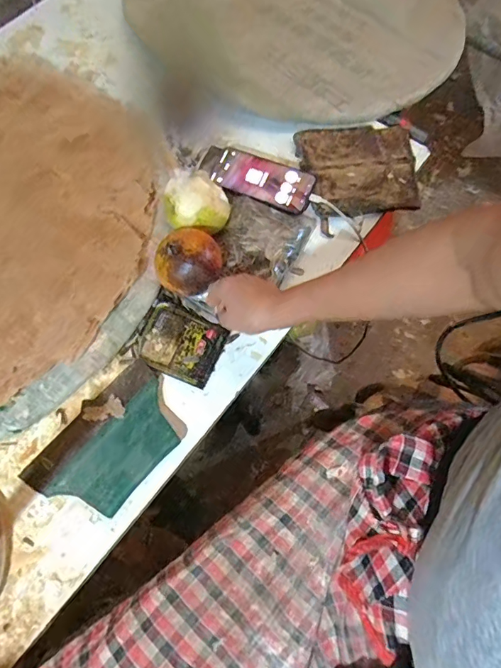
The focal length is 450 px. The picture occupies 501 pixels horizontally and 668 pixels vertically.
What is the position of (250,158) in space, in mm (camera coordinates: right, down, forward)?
(1, -277, 701)

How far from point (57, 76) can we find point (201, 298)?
0.464 m

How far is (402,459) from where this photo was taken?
35.9 centimetres

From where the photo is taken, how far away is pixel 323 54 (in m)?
0.808

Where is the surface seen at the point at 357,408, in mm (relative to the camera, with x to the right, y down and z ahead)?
(149, 103, 621)

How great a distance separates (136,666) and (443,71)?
1.003 metres

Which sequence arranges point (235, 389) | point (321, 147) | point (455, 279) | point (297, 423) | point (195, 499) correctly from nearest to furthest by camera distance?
point (455, 279)
point (235, 389)
point (321, 147)
point (195, 499)
point (297, 423)

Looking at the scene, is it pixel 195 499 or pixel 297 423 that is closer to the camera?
pixel 195 499

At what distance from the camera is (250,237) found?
643 mm

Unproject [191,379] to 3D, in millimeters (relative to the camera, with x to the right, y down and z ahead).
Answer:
(-79, 60, 593)

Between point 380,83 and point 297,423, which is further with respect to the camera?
point 297,423

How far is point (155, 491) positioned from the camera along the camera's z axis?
54.4 cm

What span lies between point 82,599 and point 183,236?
26.97 inches

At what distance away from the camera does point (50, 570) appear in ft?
1.671

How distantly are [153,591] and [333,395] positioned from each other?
101.4cm

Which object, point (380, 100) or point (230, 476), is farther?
point (230, 476)

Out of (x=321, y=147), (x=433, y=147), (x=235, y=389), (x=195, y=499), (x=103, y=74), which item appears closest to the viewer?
(x=235, y=389)

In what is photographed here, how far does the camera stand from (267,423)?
4.109ft

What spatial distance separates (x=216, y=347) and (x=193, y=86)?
489 millimetres

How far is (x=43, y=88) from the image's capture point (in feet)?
2.414

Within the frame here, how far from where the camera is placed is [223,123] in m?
0.759

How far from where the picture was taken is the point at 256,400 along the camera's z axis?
125.7 cm

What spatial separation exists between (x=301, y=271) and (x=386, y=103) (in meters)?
0.376
